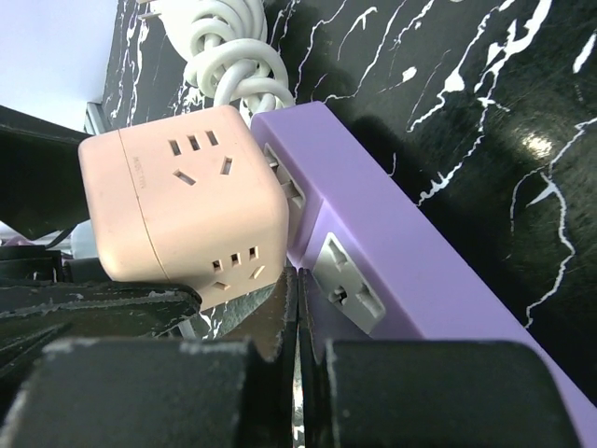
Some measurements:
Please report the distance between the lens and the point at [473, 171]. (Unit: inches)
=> It's about 5.2 inches away.
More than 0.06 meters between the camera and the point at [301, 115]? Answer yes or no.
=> Yes
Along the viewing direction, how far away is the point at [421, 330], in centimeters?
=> Estimated at 9.8 centimeters.
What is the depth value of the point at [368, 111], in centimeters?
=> I'd say 16.6 centimeters.
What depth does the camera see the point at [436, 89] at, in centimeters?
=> The camera is 14.1 centimeters from the point at [436, 89].
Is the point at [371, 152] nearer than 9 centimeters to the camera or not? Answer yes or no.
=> No
